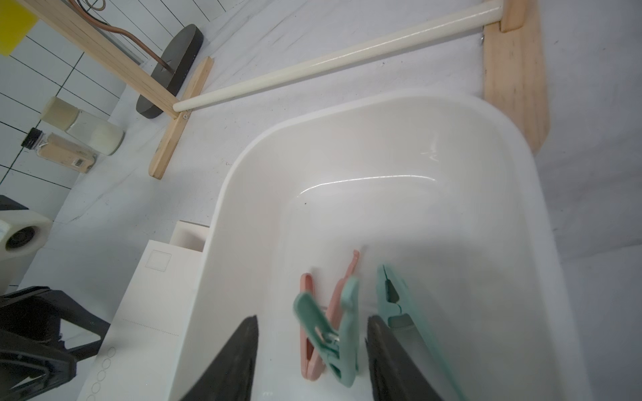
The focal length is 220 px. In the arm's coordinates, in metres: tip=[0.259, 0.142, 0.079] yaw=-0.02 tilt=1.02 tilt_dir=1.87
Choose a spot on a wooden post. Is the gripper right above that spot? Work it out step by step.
Wooden post: pixel (77, 34)
Going straight down, the gripper lands at: (314, 328)
Error right in the image ≈ -0.272 m
Error up in the image ≈ 0.284 m
Image right, in the arm's axes = (cos(yaw), sin(yaw)) = (cos(-0.02), sin(-0.02)) = (1.000, -0.020)
Image up, in the arm's axes = (-sin(yaw), cos(yaw)) = (0.020, 1.000)
Move = error right * image right + error up * image up = -0.272 * (1.000, -0.020) + 0.284 * (0.020, 1.000) = (-0.266, 0.289) m
New position = tip + move = (0.259, 0.142) + (-0.266, 0.289) = (-0.007, 0.431) m
Distance to move = sqrt((-0.266)^2 + 0.289^2) = 0.393 m
Lined up (within 0.02 m)? 0.393 >= 0.02, so no
